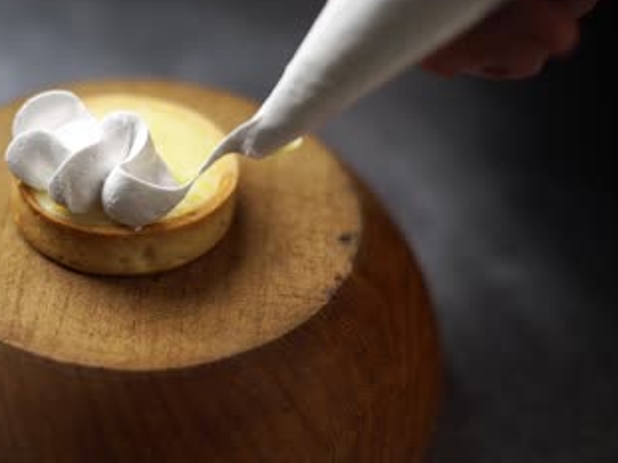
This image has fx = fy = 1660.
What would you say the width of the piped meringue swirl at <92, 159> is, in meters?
0.033 m

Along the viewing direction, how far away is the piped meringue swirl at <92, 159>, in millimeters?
504 mm

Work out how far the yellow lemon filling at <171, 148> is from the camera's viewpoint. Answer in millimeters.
540 mm

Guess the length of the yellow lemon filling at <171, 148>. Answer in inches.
2.5 in

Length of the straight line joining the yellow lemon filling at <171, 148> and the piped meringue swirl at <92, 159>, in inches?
1.7 in

